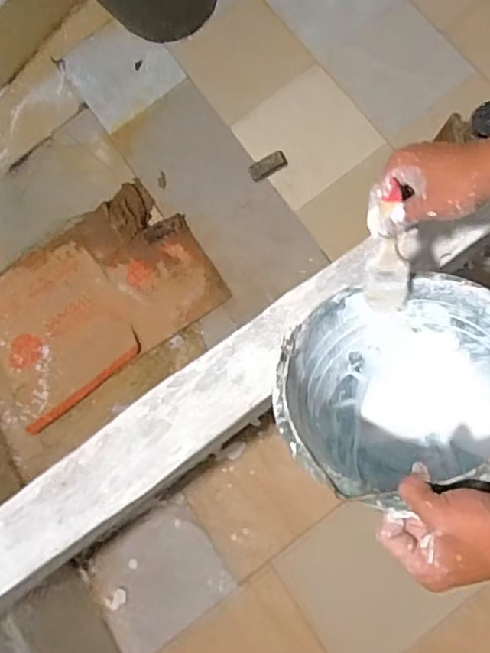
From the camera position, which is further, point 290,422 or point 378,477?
point 378,477

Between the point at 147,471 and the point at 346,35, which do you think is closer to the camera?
the point at 147,471

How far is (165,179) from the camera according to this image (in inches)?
59.69

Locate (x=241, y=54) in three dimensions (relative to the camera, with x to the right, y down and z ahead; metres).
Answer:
(-0.010, -0.778, 1.529)

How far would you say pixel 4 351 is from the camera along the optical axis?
63.92 inches

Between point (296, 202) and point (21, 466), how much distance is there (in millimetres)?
929

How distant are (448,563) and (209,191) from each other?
1195 millimetres

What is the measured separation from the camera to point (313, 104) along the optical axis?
1.41 meters

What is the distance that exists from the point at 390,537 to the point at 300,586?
103.2 cm

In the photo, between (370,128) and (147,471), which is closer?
(147,471)

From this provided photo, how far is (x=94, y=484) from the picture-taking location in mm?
849

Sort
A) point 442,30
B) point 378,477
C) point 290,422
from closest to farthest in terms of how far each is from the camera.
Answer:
point 290,422 < point 378,477 < point 442,30

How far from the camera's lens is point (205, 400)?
2.683ft

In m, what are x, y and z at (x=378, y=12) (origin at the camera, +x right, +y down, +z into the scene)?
(0.354, -0.834, 1.360)

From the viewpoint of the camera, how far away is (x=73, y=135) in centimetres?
165.5

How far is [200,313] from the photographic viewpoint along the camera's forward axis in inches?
58.31

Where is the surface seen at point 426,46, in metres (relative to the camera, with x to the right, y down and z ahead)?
(0.478, -0.739, 1.353)

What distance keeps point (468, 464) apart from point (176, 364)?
3.083ft

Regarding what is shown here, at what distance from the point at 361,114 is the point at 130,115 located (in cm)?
66.5

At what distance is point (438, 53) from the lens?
4.423ft

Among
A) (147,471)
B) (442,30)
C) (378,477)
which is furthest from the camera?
(442,30)

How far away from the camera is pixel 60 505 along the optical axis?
86.6 cm

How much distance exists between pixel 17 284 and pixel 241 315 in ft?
2.02
